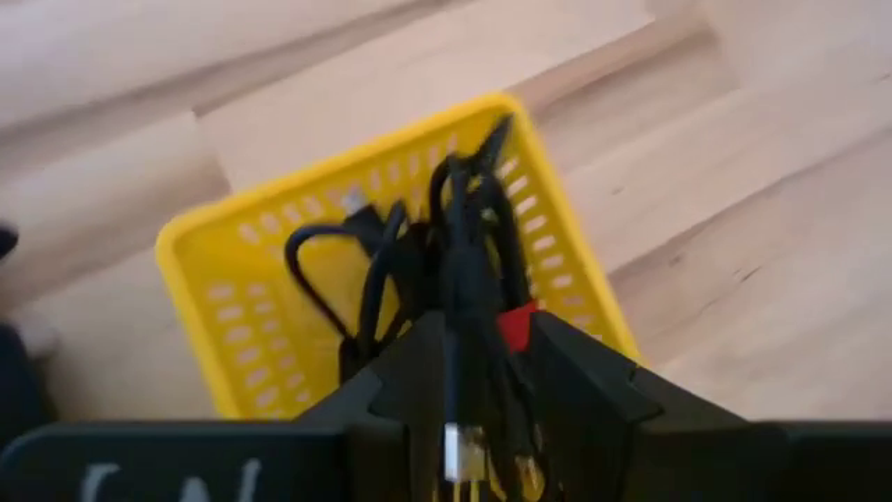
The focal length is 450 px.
Operator: Operator question: is the yellow basket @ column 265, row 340 to the gripper's left in this view?
Robot: yes
Operator: Please say distance from gripper finger tip until the red strap. [mm] Reply in plain English.
Robot: 24 mm, roughly.
Operator: If I'm looking through this camera, how far away is the yellow basket? [mm] Reply in plain English.
Robot: 150 mm or so.
